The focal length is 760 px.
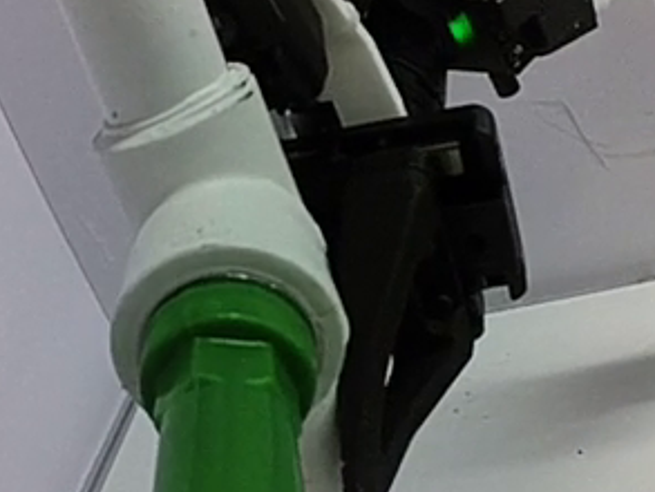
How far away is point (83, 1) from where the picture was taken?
0.402 feet

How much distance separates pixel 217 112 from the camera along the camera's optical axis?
130 millimetres

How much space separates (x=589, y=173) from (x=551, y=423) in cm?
28.2

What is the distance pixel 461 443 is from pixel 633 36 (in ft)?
1.447

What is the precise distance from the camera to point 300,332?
11.0 centimetres

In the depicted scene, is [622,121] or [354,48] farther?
[622,121]

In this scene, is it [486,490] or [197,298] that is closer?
[197,298]

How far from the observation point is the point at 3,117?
85.1 centimetres

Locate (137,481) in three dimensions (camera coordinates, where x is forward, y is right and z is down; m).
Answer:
(0.806, -0.214, 0.262)

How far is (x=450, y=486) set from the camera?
25.89 inches

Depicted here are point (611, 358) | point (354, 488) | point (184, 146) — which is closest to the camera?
point (184, 146)

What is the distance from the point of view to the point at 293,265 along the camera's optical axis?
11.4 cm

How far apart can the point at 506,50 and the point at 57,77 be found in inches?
26.32

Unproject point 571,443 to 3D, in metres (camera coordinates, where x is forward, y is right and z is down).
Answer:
(0.648, 0.220, 0.178)

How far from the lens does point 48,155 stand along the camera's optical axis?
0.875 m

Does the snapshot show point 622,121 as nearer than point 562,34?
No

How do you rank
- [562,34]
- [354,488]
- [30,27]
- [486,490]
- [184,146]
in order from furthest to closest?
1. [30,27]
2. [486,490]
3. [562,34]
4. [354,488]
5. [184,146]

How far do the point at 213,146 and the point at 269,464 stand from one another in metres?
0.063

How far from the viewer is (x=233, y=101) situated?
0.433 feet

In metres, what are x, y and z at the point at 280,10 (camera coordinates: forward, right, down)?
(0.169, -0.011, -0.054)

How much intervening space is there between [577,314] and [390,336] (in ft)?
2.251

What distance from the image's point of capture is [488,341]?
81.9 cm

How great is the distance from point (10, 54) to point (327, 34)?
73.8 cm
